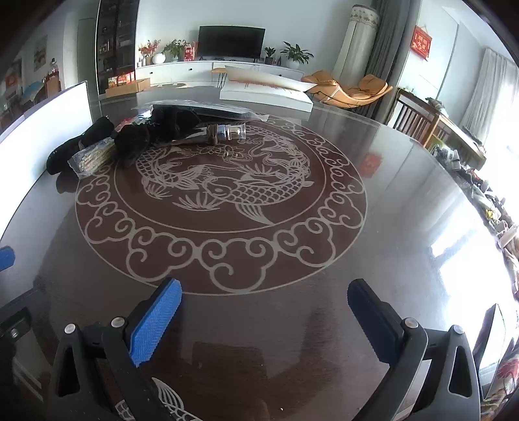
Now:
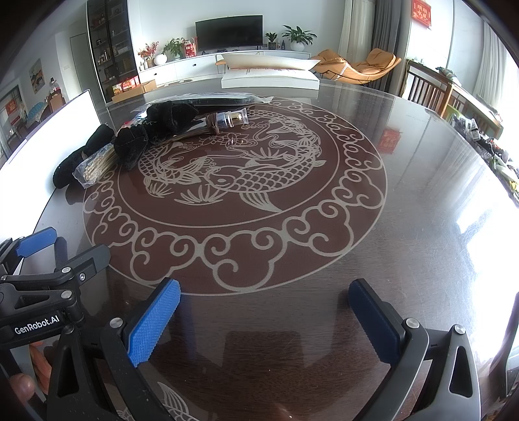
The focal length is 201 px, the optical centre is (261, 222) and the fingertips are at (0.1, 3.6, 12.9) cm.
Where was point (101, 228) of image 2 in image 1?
[95, 221]
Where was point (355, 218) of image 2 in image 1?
[337, 235]
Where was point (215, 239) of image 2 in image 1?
[212, 244]
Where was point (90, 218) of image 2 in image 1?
[83, 210]
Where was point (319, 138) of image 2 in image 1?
[308, 160]
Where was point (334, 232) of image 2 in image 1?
[318, 246]
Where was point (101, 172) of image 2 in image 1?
[98, 165]
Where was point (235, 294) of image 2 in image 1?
[230, 295]
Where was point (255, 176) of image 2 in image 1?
[250, 190]
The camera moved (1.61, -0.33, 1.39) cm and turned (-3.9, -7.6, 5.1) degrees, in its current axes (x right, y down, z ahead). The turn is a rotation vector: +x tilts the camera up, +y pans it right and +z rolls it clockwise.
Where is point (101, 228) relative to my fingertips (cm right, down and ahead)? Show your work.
Same point in image 1: (95, 221)
Lens distortion: significant, but it mostly cancels in the depth
Corrected for the turn = (95, 221) rotated by (3.9, 7.6, -5.1) degrees = (136, 220)
Disparity in x = 136 - 101 = 35 px
Pixels from centre = 136 - 261 = -125 px
Depth = (focal length · move right - pixels from centre · move ahead) / disparity = (201 · 1.61 - (-125) · 1.39) / 35 = (323.61 - (-173.75)) / 35 = 497.36 / 35 = 14.2 cm
Right of the camera ≈ -14.9 cm
Down from the camera ≈ 0.5 cm
Offset = (right, down, depth) - fingertips = (-14.9, 0.5, 14.2) - (0.1, 3.6, 12.9) = (-15.0, -3.1, 1.3) cm
Would the fingertips close on that exact spot? no
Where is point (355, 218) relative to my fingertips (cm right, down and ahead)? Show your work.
Same point in image 1: (337, 235)
Lens distortion: too large to triangulate
Depth ≈ 14.6 cm
Right of the camera ≈ 7.4 cm
Down from the camera ≈ -0.3 cm
Offset = (right, down, depth) - fingertips = (7.4, -0.3, 14.6) - (0.1, 3.6, 12.9) = (7.3, -3.9, 1.7) cm
Would the fingertips close on that exact spot? no
